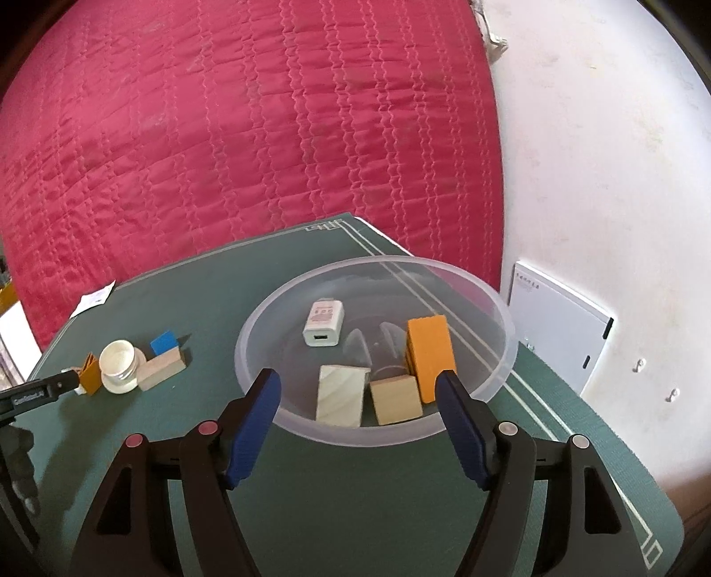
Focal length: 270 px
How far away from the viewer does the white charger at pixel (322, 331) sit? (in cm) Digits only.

23.5

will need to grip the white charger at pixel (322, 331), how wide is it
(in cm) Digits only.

3.2

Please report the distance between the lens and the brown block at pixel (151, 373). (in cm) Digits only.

21.2

